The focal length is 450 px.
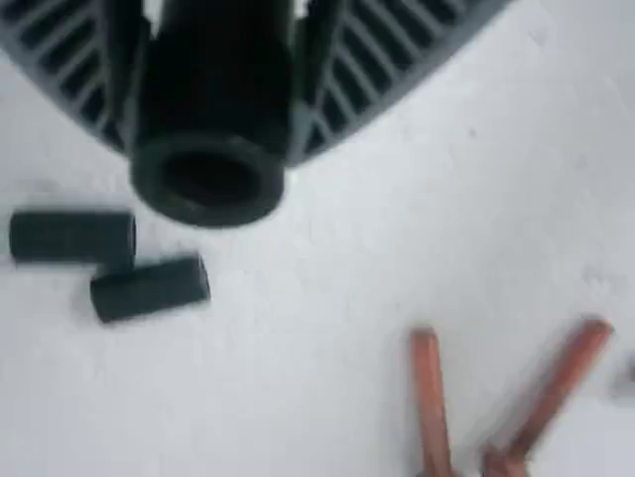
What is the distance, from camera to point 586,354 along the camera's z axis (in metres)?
0.221

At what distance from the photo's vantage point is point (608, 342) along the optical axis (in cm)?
22.7

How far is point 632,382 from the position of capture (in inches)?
8.53

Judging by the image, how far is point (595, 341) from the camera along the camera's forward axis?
0.729 feet

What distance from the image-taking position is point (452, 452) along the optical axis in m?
0.223

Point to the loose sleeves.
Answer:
[150,288]

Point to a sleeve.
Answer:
[210, 169]
